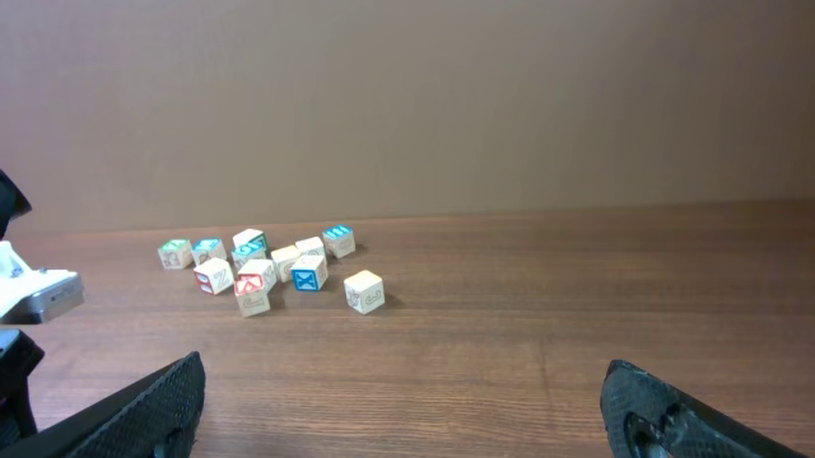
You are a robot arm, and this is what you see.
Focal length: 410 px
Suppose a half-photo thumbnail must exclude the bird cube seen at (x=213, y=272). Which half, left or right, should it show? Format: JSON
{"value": "right"}

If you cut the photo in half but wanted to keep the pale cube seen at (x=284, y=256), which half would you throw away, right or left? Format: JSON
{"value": "right"}

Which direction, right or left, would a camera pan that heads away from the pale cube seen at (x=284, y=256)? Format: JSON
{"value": "right"}

